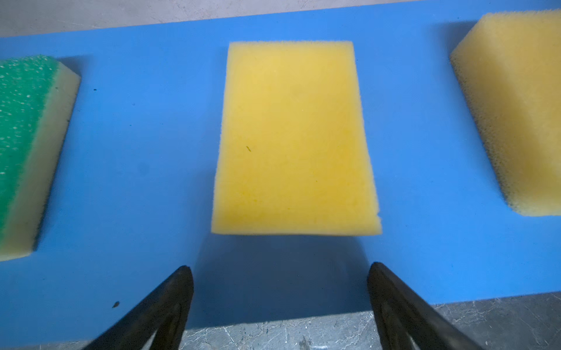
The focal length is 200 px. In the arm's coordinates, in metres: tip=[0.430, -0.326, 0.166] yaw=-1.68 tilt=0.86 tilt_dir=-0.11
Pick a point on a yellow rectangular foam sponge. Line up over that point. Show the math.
Yellow rectangular foam sponge: pixel (294, 139)
Where the gripper would land: (278, 278)
Error right in the picture ≈ 0.008 m
Error up in the picture ≈ 0.057 m
Picture right, in the arm's axes = (cos(yaw), sin(yaw)) = (cos(-1.68), sin(-1.68)) = (-0.109, -0.994)
Picture up, in the arm's axes = (-sin(yaw), cos(yaw)) = (0.994, -0.109)
Move = error right * picture right + error up * picture up = 0.008 * (-0.109, -0.994) + 0.057 * (0.994, -0.109) = (0.056, -0.014) m
Goal = tip + move = (0.430, -0.326) + (0.056, -0.014) = (0.486, -0.340) m
Distance to move = sqrt(0.056^2 + (-0.014)^2) = 0.058 m
Lined up to begin with (within 0.02 m)? 0.058 >= 0.02, so no
